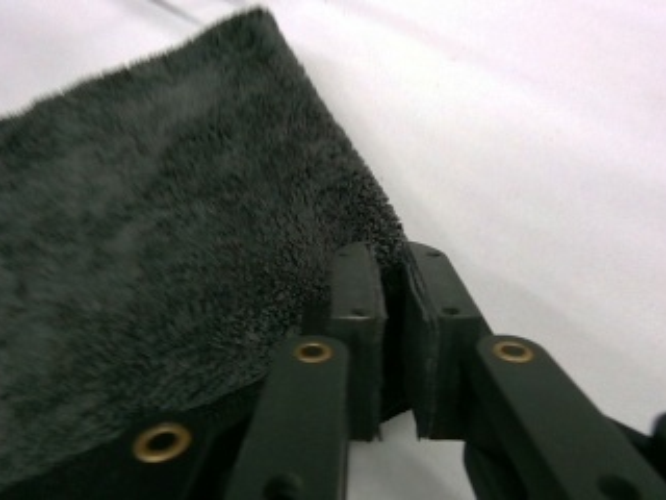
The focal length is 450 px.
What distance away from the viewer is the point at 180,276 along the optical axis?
12.3cm

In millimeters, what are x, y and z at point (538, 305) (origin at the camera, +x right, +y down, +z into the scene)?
(60, 16, 131)

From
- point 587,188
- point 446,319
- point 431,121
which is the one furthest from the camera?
point 431,121

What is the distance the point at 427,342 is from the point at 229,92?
0.406 ft

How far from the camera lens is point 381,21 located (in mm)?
207

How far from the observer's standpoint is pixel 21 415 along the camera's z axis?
3.90 inches

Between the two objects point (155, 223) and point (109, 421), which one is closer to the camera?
point (109, 421)

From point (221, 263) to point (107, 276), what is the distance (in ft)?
0.11

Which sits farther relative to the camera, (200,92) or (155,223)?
(200,92)

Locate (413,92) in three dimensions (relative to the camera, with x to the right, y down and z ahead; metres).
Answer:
(0.032, -0.063, 0.181)

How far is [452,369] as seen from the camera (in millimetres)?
76

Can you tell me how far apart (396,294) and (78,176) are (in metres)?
0.12

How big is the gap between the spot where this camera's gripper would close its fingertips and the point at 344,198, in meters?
0.03

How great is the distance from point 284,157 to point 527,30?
132 mm

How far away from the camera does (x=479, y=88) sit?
179mm

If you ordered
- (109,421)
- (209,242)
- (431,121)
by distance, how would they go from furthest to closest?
1. (431,121)
2. (209,242)
3. (109,421)

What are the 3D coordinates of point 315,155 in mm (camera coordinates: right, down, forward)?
(-5, -30, 142)

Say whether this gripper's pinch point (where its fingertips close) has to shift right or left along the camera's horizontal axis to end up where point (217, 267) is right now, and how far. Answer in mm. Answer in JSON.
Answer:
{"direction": "left", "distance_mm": 43}

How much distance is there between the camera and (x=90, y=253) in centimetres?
13.4

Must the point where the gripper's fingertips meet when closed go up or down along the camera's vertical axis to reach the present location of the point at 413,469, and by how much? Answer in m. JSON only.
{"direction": "down", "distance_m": 0.046}

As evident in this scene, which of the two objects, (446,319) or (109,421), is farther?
(109,421)

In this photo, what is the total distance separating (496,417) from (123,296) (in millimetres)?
98

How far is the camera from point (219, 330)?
0.11 m

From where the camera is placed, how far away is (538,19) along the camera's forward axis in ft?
0.65

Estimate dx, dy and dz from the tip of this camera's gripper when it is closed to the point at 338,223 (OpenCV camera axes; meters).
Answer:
(-0.011, -0.016, 0.014)

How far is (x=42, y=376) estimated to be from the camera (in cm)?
10.4
